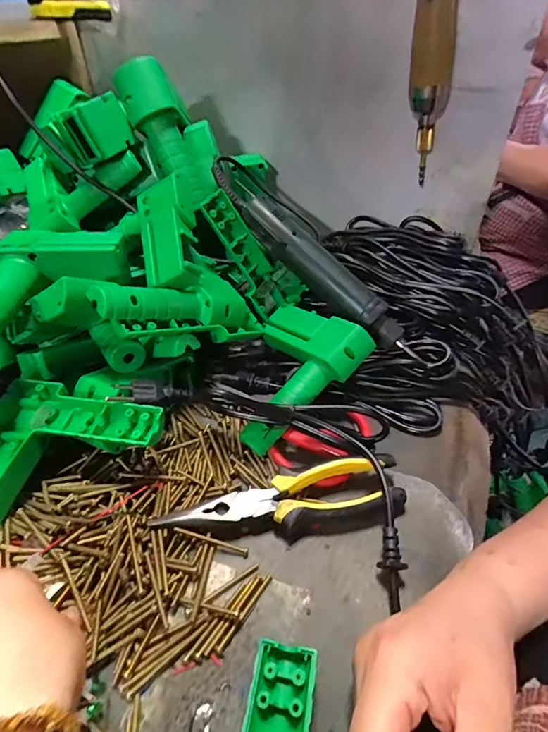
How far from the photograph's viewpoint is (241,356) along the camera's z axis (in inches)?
18.19

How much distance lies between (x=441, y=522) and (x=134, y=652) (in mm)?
234

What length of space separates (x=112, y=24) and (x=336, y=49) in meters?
0.282

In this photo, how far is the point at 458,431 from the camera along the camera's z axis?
402 mm

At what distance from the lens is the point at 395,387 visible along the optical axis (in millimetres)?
424

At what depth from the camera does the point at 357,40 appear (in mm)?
464

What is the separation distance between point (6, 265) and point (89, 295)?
0.090 metres

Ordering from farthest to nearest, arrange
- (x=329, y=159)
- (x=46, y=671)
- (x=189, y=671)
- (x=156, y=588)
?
1. (x=329, y=159)
2. (x=156, y=588)
3. (x=189, y=671)
4. (x=46, y=671)

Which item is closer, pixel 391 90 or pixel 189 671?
pixel 189 671

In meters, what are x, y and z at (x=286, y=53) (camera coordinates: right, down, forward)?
(0.015, -0.369, 0.488)

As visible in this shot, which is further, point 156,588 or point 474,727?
point 156,588

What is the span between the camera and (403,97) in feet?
1.461

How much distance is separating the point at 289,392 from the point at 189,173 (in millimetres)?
276

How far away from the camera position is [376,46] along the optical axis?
1.429 ft

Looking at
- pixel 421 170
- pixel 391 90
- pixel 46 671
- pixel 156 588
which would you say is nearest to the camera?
pixel 46 671

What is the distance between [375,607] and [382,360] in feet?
0.770

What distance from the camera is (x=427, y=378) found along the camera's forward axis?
426 mm

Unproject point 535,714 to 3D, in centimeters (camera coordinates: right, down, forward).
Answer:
(12.9, 17.1, 20.3)

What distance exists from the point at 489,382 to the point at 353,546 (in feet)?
0.855

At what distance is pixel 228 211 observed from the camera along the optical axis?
423mm

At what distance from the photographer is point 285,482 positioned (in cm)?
32.2

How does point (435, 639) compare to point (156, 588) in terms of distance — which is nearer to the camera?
point (435, 639)

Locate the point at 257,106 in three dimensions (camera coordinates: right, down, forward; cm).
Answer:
(-2.2, -34.7, 55.4)
